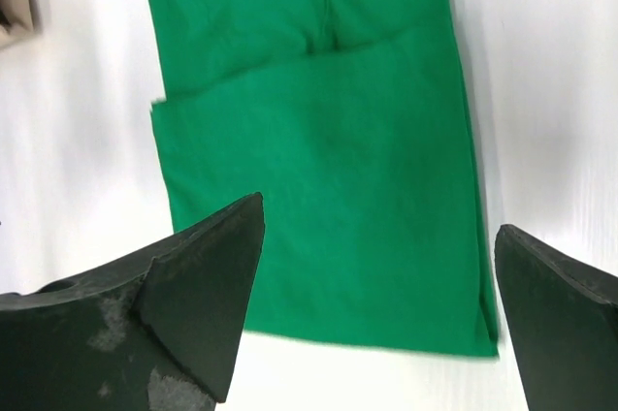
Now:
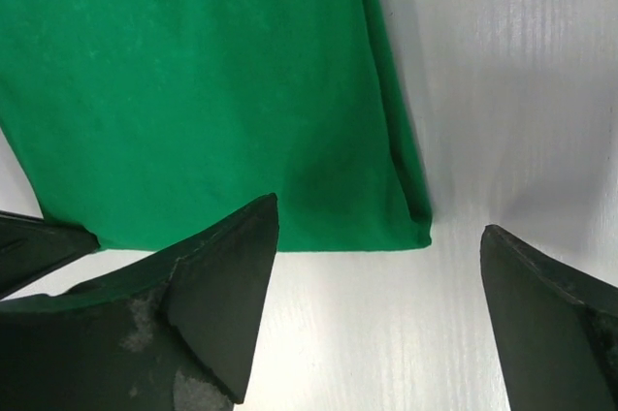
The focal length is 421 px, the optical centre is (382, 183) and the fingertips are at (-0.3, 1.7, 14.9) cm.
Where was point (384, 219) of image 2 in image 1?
[472, 335]
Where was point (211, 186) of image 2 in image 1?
[347, 300]
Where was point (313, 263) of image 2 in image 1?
[416, 366]
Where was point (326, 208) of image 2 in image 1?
[435, 326]
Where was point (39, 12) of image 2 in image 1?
[237, 163]
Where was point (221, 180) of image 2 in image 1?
[354, 296]
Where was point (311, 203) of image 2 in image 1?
[421, 318]
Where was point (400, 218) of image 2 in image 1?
[482, 336]
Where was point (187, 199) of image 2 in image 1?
[324, 306]
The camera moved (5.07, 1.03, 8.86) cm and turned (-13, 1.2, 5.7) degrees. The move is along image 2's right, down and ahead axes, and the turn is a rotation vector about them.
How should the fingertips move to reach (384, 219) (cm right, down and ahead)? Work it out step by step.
In image 1: (472, 335)
Lens distortion: small
Corrected for the turn = (472, 335) rotated by (13, -1.2, -5.7) degrees = (468, 225)
Disparity in x = 468 − 384 = 84 px
Pixels from centre = 468 − 382 = 86 px
Depth = (focal length × move right − pixels from centre × move ahead) ÷ disparity = (421 × 5.07 − 86 × 8.86) ÷ 84 = (2134.47 − 761.96) ÷ 84 = 1372.51 ÷ 84 = 16.3 cm
Right of the camera = (x − centre x) × depth ÷ focal length = (384 − 382) × 16.3 ÷ 421 = 0.1 cm
Down from the camera = (y − centre y) × depth ÷ focal length = (219 − 183) × 16.3 ÷ 421 = 1.4 cm
From the fingertips = (right, down, depth) − fingertips = (0.1, 1.4, 16.3) − (-0.3, 1.7, 14.9) = (0.4, -0.3, 1.4) cm
Between the fingers? maybe
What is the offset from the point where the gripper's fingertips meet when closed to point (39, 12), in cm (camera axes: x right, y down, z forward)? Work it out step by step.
In image 1: (237, 163)
Lens distortion: small
Corrected for the turn = (237, 163) rotated by (13, -1.2, -5.7) degrees = (216, 80)
Disparity in x = 216 − 39 = 177 px
Pixels from centre = 216 − 382 = -166 px
Depth = (focal length × move right − pixels from centre × move ahead) ÷ disparity = (421 × 5.07 − (-166) × 8.86) ÷ 177 = (2134.47 − (-1470.76)) ÷ 177 = 3605.23 ÷ 177 = 20.4 cm
Right of the camera ≈ -16.9 cm
Down from the camera ≈ -8.4 cm
From the fingertips = (right, down, depth) − fingertips = (-16.9, -8.4, 20.4) − (-0.3, 1.7, 14.9) = (-16.6, -10.1, 5.5) cm
Between the fingers? no
